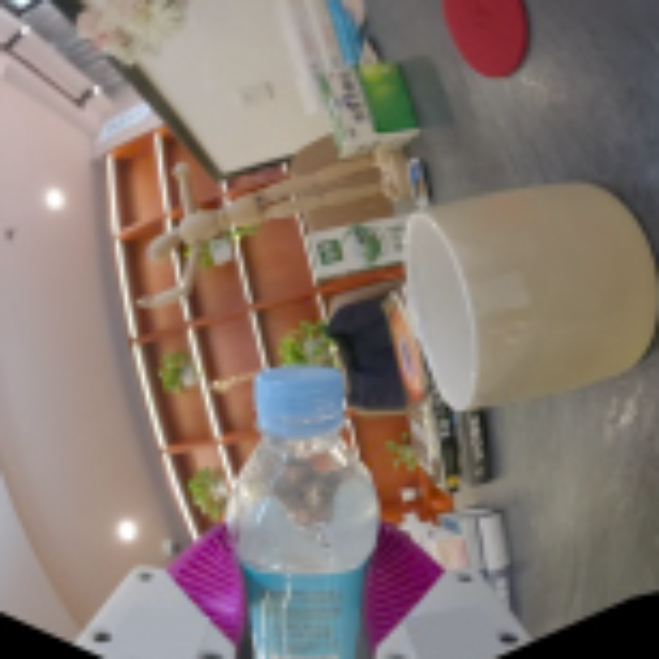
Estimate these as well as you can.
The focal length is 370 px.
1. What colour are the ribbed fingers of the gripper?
The gripper's ribbed fingers are purple.
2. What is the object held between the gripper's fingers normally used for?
Holding drinks such as water
3. Roughly how much farther back than the box at pixel x=391, y=92 is the spot at x=57, y=297 in m?
roughly 1.49 meters
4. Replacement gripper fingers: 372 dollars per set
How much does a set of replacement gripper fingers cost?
A set of replacement gripper fingers costs 372 dollars.
5. Can you tell me which is farther away, the spot at x=374, y=353 or the spot at x=32, y=382?
the spot at x=32, y=382
6. Of the spot at x=455, y=190 and the cream-white cup at pixel x=532, y=293, which has the smaller depth?
the cream-white cup at pixel x=532, y=293
7. What is the Euclidean distance between the cream-white cup at pixel x=532, y=293 and the spot at x=151, y=293 in m?
roughly 2.68 meters
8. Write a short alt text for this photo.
A robot gripper holds a plastic bottle near a cup on a grey table, with shelves and plants in the background.
